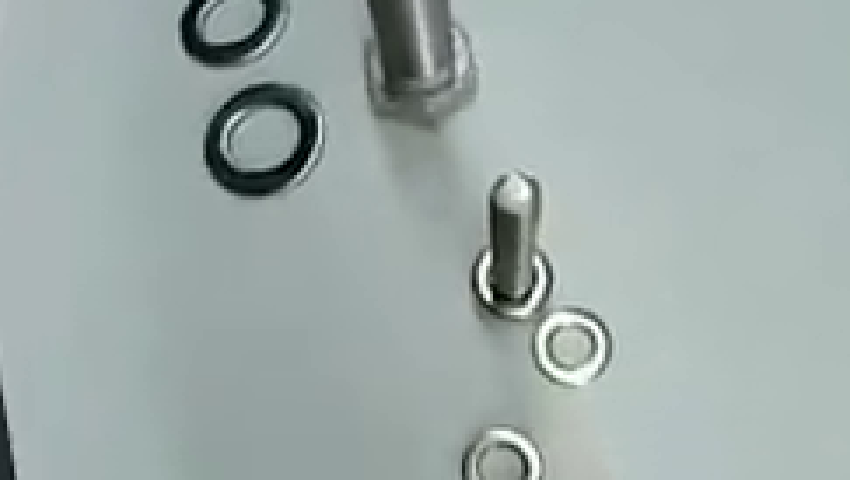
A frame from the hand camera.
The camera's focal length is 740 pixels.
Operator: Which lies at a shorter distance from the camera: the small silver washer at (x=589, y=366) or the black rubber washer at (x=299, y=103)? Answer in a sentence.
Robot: It's the small silver washer.
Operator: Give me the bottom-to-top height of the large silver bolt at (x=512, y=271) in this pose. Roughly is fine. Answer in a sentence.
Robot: It's 6 centimeters tall.
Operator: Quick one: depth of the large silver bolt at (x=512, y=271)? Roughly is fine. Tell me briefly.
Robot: Looks like 16 centimeters.
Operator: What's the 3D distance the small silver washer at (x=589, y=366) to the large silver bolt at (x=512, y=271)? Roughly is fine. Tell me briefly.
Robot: About 4 centimeters apart.
